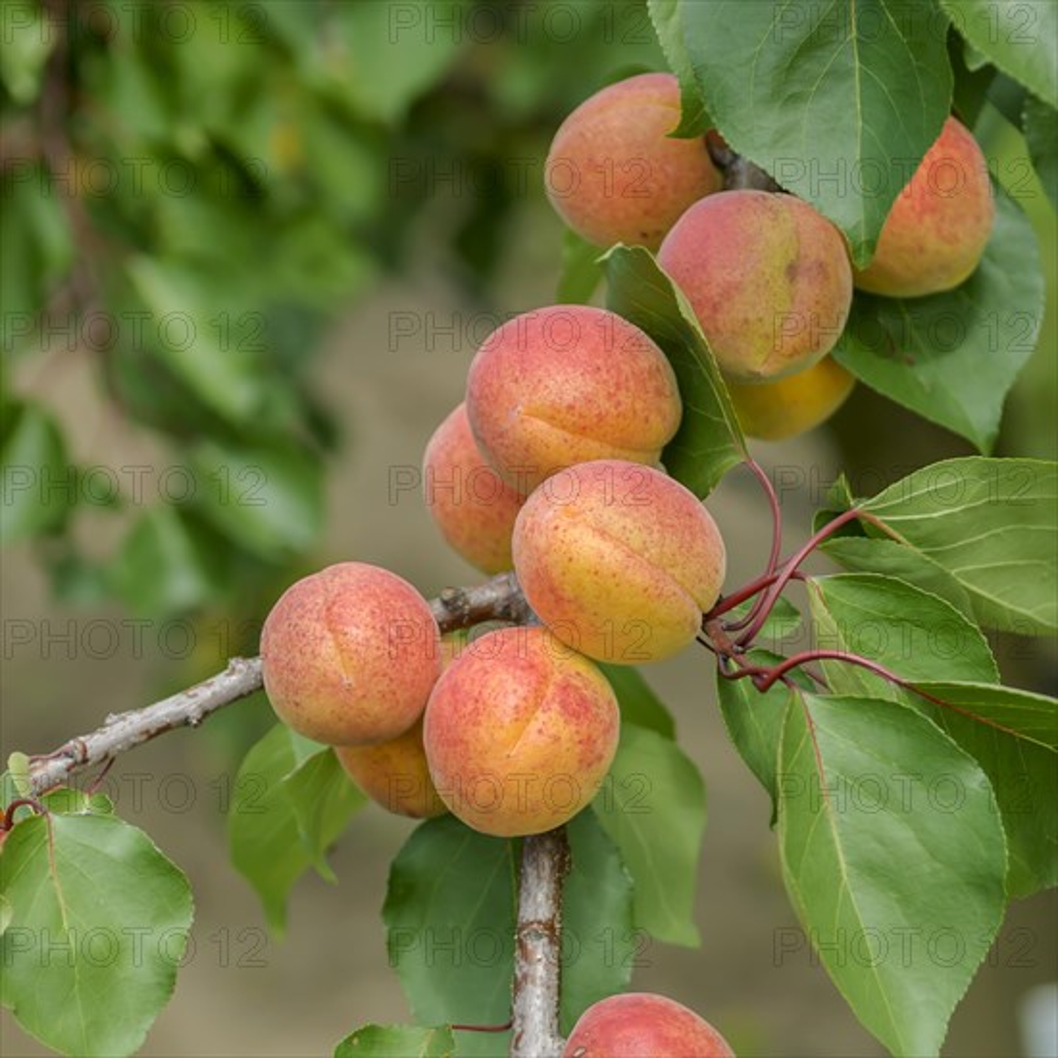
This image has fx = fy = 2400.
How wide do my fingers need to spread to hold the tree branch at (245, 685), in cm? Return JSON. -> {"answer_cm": 0.8}
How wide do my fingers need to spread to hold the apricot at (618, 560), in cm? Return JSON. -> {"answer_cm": 4.4}
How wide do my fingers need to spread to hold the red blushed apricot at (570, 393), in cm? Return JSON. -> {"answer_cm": 4.6}
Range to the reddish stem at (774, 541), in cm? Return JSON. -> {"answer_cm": 52.3}
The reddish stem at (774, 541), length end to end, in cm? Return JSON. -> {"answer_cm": 3.5}
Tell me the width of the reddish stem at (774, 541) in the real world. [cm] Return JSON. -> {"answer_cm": 0.2}
